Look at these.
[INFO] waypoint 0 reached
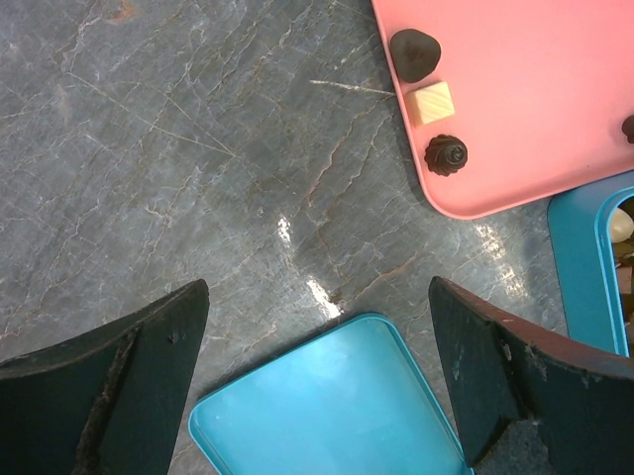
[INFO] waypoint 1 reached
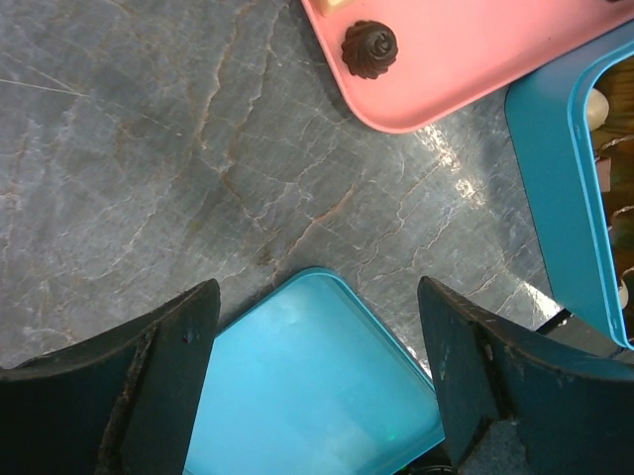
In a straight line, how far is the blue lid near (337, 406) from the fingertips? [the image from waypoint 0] 20.6 cm
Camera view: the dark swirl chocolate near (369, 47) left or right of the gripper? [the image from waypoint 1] Right
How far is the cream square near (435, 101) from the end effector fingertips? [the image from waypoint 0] 17.5 cm
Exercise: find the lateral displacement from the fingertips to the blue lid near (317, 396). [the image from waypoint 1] 0.2 cm to the left
